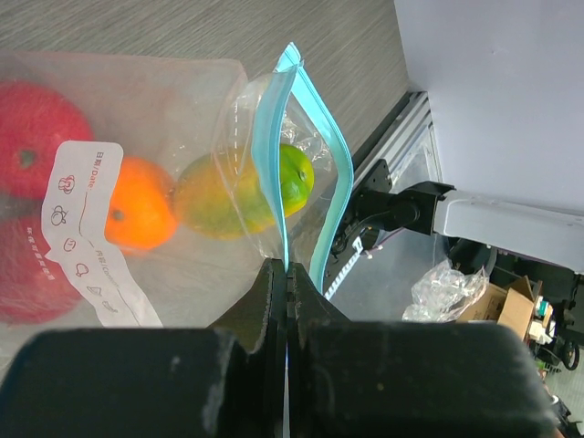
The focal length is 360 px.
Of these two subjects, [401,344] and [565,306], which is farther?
[565,306]

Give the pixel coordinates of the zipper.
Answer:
(270, 155)

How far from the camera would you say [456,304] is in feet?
2.967

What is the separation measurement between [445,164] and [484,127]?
138 mm

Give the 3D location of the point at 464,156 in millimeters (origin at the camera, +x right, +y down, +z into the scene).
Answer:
(389, -146, 805)

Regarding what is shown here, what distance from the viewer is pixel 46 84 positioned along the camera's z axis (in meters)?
0.272

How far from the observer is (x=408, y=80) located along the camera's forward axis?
2.226ft

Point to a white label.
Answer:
(87, 228)

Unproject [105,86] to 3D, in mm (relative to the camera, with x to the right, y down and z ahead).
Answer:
(-160, -115, 303)

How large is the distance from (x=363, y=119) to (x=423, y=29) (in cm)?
23.1

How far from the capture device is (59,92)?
0.915 ft

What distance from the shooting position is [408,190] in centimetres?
53.2

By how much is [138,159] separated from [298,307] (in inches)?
10.77

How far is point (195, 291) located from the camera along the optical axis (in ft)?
1.263

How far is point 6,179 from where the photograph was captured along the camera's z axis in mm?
242

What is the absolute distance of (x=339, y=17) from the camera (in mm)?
505

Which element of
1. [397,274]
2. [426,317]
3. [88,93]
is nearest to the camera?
[88,93]

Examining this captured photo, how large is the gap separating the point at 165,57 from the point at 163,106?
0.150 ft

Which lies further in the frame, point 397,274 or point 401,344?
point 397,274
